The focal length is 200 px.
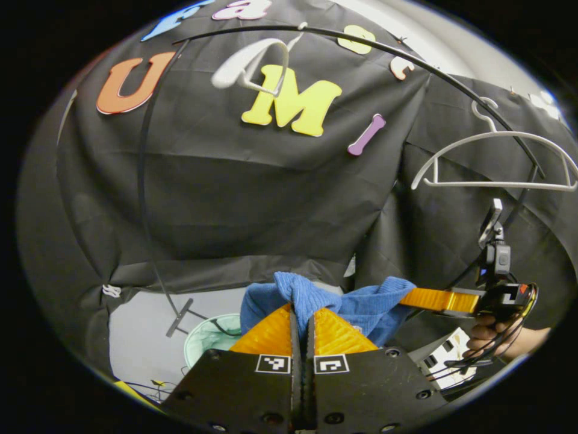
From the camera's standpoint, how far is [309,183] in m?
0.83

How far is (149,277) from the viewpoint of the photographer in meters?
0.86

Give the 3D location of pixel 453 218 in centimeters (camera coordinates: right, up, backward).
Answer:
(75.6, -0.2, -65.2)

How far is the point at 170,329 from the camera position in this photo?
769mm

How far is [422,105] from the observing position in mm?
688

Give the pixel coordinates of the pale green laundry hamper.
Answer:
(206, 334)

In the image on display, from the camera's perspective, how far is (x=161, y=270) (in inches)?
34.95

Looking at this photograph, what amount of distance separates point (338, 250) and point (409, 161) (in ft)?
2.46

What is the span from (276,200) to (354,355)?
778 mm

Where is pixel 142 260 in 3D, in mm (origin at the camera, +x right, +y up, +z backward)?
(-771, -248, -766)

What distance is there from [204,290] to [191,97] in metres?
1.17

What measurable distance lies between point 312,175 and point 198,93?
0.58 metres

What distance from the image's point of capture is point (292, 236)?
1.07 metres

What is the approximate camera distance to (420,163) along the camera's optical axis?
0.79m

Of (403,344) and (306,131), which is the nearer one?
(306,131)

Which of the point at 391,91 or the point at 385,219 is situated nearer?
the point at 391,91

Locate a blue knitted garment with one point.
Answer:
[366,304]

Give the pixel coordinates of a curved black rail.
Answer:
[401, 53]

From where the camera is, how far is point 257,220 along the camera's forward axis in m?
0.86
